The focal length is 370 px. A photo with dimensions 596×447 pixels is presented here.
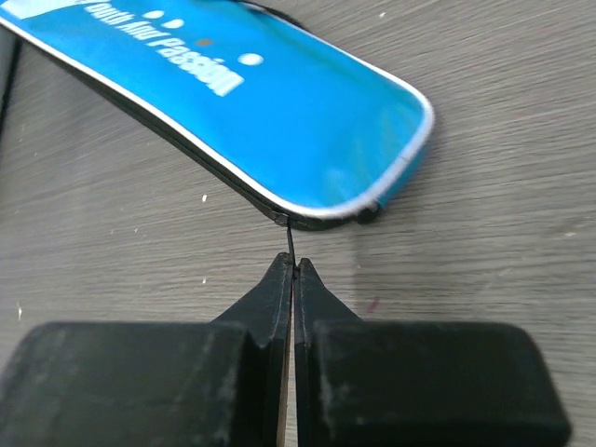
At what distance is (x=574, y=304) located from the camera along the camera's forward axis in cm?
15.1

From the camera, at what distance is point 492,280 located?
0.168m

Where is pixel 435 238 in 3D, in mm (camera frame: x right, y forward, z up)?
(69, 184, -8)

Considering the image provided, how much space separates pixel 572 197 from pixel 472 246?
0.046 meters

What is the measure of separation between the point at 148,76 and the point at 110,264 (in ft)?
0.636

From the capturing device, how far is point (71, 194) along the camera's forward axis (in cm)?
37.4

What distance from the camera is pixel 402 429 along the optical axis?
0.029 meters

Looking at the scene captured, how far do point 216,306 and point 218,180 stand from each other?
3.59 inches

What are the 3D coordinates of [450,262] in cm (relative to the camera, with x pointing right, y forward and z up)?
(7.4, 17.8, -1.9)

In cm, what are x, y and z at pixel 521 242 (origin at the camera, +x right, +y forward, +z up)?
(10.1, 16.5, -0.9)

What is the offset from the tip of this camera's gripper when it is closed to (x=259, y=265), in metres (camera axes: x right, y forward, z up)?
(-0.023, 0.087, -0.010)

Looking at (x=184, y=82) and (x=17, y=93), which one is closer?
(x=184, y=82)

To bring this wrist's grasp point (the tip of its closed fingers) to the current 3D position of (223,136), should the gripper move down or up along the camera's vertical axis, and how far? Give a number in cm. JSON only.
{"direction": "up", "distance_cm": 5.8}

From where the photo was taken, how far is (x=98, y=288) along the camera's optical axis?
1.050 feet

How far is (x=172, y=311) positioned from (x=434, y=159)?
0.677 ft

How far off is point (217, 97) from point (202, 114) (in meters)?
0.013

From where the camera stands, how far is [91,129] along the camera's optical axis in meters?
0.377

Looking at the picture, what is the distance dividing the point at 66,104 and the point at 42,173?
0.276ft

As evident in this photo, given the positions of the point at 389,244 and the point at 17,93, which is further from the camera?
the point at 17,93

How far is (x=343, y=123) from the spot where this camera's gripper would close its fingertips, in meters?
0.072

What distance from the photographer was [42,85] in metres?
0.460

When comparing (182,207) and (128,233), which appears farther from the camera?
(128,233)

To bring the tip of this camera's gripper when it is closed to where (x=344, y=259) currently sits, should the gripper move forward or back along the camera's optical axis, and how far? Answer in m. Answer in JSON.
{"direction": "forward", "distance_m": 0.058}

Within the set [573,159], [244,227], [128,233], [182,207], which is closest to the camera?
[573,159]

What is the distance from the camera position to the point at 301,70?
0.189 m

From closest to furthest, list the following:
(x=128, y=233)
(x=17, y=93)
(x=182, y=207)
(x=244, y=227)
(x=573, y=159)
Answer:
(x=573, y=159) < (x=244, y=227) < (x=182, y=207) < (x=128, y=233) < (x=17, y=93)

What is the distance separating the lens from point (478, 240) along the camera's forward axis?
6.85 inches
